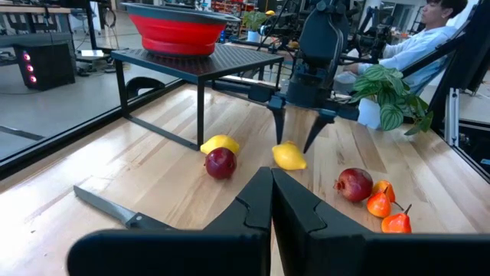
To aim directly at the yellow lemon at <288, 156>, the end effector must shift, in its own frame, down.
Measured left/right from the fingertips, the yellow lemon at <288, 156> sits 5.8 cm right.
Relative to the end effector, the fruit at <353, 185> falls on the right.
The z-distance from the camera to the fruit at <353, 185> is 35.5 cm.
